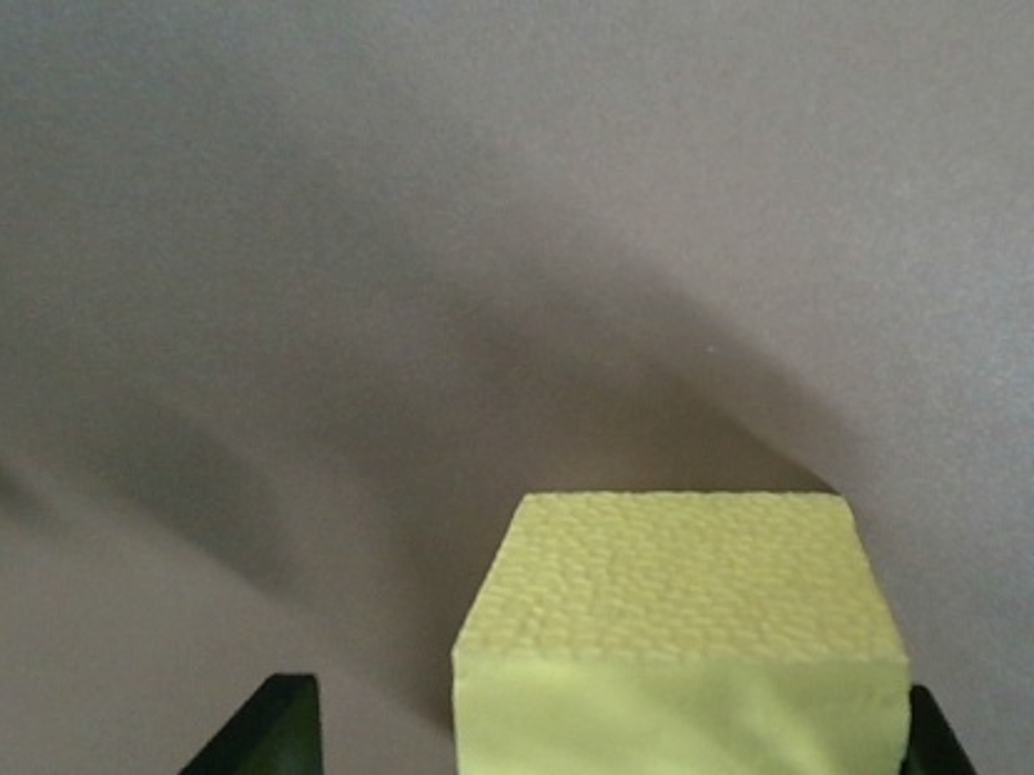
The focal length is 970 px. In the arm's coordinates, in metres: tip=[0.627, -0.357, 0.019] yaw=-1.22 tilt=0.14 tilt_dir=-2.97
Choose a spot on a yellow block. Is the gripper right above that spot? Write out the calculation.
Yellow block: at (676, 723)
Where the gripper would land: (599, 734)
Offset right in the picture ≈ 0.013 m
Offset up in the picture ≈ 0.025 m
Picture right, in the arm's axes = (cos(yaw), sin(yaw)) = (cos(-1.22), sin(-1.22)) = (0.344, -0.939)
Picture up, in the arm's axes = (-sin(yaw), cos(yaw)) = (0.939, 0.344)
Move = offset right × picture right + offset up × picture up = 0.013 × (0.344, -0.939) + 0.025 × (0.939, 0.344) = (0.028, -0.004) m
Goal = tip + move = (0.627, -0.357) + (0.028, -0.004) = (0.655, -0.361) m
Length of the move = √(0.028² + (-0.004)²) = 0.028 m
Lined up (within 0.02 m)? 0.028 ≥ 0.02, so no
